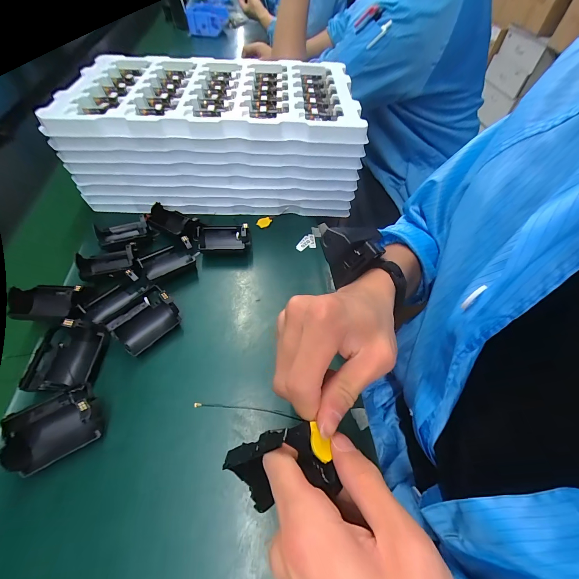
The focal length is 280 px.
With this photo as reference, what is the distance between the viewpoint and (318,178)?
427mm

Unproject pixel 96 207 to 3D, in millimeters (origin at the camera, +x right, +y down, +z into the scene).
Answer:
(-317, -135, 464)

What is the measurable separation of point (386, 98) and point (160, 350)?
623 mm

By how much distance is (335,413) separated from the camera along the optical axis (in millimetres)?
173

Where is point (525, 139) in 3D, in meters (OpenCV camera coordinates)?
(0.181, -0.115, 0.217)

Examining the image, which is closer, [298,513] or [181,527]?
[298,513]

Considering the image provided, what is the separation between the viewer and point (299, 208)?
469 mm

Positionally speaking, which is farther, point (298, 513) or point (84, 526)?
point (84, 526)

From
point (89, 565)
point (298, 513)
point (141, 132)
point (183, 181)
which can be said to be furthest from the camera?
point (183, 181)

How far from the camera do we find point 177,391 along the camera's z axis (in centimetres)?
30.2

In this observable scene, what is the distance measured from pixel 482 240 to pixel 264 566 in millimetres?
319

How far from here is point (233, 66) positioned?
0.49 m

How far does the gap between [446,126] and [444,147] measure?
0.06 meters

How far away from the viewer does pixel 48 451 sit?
25.9 centimetres

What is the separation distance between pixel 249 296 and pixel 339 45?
19.28 inches

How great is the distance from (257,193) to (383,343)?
340 millimetres

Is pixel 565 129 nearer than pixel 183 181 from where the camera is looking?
Yes

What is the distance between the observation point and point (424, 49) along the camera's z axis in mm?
488

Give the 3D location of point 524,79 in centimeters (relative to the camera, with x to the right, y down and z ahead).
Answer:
(137.1, -122.6, 165.1)

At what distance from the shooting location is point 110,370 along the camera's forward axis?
1.030 ft

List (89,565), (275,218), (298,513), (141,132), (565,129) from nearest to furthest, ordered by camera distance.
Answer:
(298,513) → (565,129) → (89,565) → (141,132) → (275,218)

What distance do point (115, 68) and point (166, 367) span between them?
1.730ft

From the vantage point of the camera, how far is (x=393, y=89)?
21.63 inches
